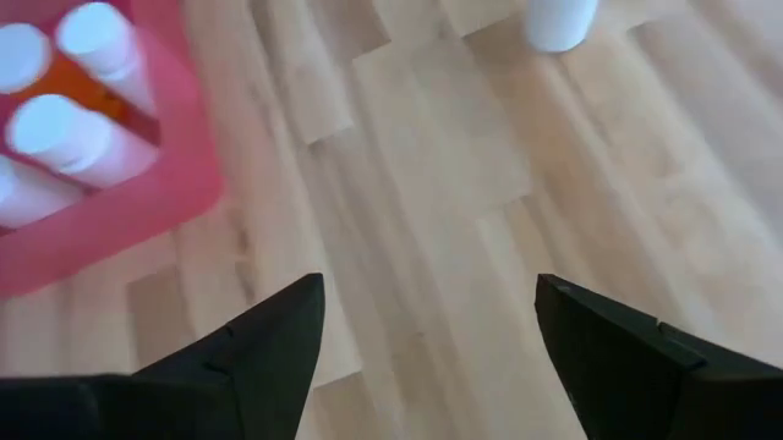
For a straight-on approach to the white bottle near 66,135, what lateral and vertical repositioning does the gripper need first? Tell me briefly.
Answer:
The offset is 187mm left and 25mm up.
in the cam frame, jaws up or down toward the white cap near 26,50
Tell me briefly.
Answer:
Head up to aim at the white cap near 26,50.
How far sideways must you move the gripper to be aligned with the white cap near 26,50? Tell me briefly.
Answer:
Should be 228mm left.
How far ahead of the fingertips, in the direction they point, is the white cap near 26,50? Tell me briefly.
Answer:
153mm in the pointing direction.
Still short of the white bottle near 66,135 after the jaws advance 50mm straight ahead? Yes or no?
Answer:
Yes.
